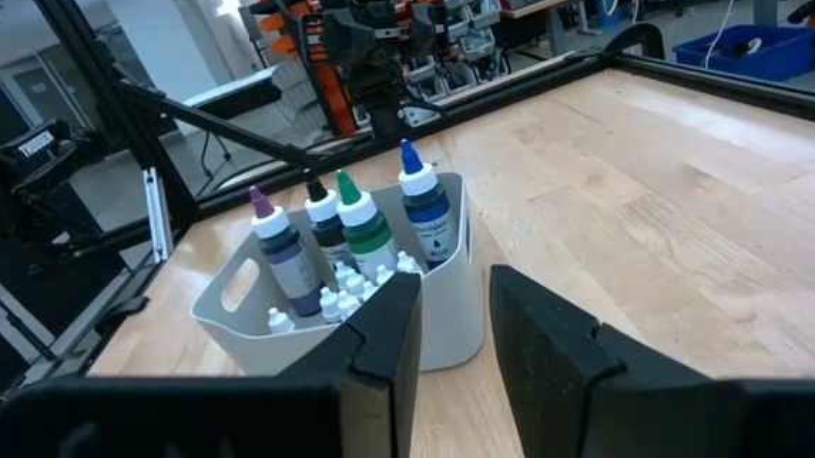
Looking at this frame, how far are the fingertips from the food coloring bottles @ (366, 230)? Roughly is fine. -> 22 cm
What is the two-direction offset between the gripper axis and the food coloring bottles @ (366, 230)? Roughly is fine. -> left by 4 cm / down by 8 cm
